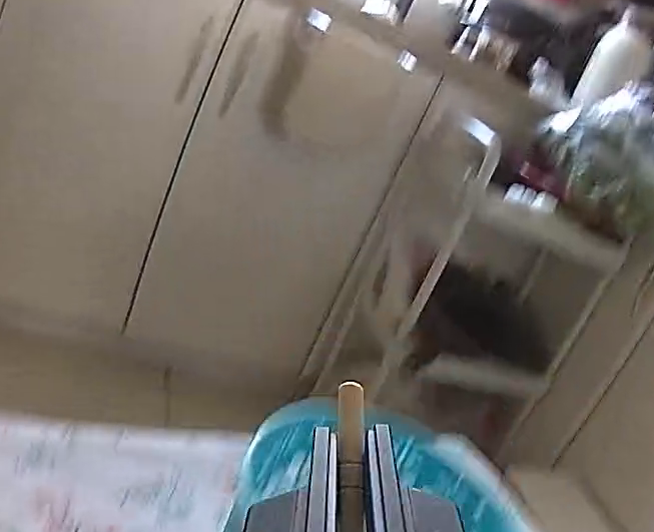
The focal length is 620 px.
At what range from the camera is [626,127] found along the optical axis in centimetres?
91.6

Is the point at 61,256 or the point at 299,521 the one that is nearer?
the point at 299,521

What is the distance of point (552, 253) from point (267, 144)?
618mm

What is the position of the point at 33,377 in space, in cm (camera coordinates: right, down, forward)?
(-53.8, 19.9, 102.8)

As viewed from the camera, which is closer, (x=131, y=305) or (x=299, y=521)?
(x=299, y=521)

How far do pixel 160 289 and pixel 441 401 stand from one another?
0.558 meters

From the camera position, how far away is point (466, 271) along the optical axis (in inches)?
45.92

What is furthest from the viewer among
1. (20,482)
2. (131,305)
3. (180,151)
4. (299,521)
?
(131,305)

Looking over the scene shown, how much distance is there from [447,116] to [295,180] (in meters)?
0.288

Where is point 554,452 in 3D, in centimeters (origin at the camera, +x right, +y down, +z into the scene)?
(43.0, 35.0, 107.6)

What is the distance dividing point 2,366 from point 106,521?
2.642ft

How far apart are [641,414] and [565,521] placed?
0.234 metres

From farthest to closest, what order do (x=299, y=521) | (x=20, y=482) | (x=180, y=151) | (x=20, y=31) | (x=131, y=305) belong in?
(x=131, y=305), (x=180, y=151), (x=20, y=31), (x=20, y=482), (x=299, y=521)

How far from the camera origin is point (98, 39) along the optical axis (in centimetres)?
89.1

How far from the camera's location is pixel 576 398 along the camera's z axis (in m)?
1.063

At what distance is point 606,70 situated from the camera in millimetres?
1150

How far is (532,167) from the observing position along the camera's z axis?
1001 mm

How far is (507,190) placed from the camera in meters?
0.913

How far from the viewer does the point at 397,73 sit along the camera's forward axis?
89.6cm

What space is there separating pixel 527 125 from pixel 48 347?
1025 mm

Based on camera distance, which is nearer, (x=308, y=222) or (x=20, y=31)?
(x=20, y=31)

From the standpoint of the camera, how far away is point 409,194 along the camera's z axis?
43.16 inches

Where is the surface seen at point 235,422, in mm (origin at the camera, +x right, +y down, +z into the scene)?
(-180, 306, 1178)
